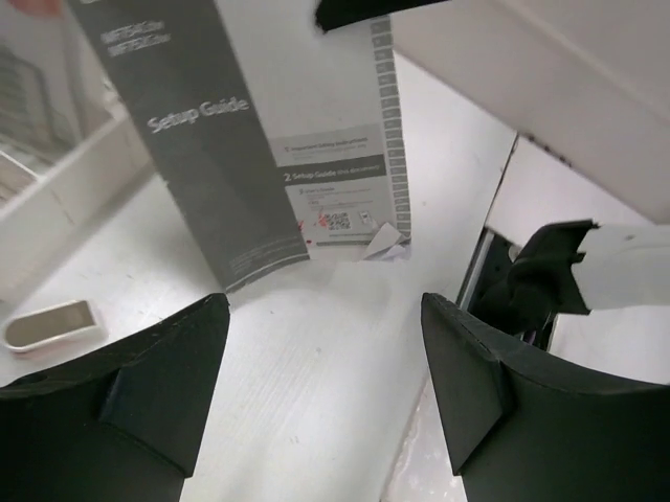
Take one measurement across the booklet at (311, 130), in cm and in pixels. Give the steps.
Real size ≈ 17.2 cm
Edge pixels: (146, 147), (401, 122)
Size in pixels = √((401 - 146)² + (147 - 122)²) = 256 px
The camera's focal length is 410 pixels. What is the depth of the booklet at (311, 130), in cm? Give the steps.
Depth = focal length · real size / size in pixels = 410 · 17.2 / 256 = 27.5 cm
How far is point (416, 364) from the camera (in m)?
0.433
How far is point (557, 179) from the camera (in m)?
0.609
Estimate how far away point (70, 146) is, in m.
0.360
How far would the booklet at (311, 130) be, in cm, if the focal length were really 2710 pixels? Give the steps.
Depth = focal length · real size / size in pixels = 2710 · 17.2 / 256 = 182.1 cm
